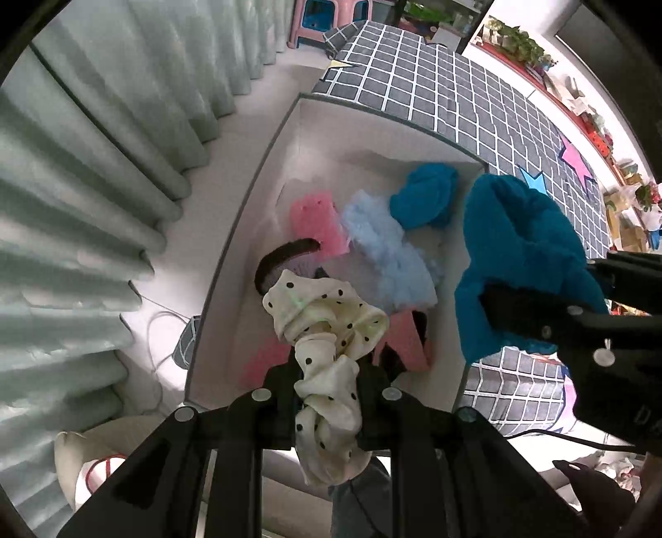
Distance (the surface at (347,303), the surface at (117,247)) (centimetres): 80.0
the white box at (256,198) depth from viewpoint (centimetres): 19.0
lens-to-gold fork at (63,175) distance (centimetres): No gold fork in this image.
